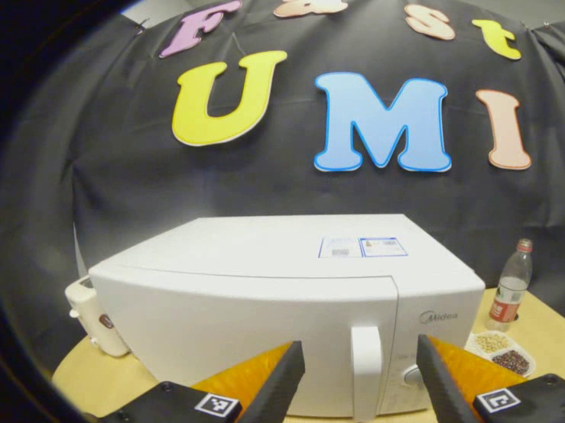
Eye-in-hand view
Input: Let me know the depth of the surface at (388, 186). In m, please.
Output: 0.554
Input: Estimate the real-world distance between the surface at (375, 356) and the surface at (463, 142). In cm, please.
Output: 64.6
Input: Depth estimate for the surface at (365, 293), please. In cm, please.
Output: 15.8
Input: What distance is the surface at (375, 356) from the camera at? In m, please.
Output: 0.135
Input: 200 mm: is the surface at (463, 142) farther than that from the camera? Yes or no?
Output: Yes.
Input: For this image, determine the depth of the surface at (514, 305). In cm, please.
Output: 26.4
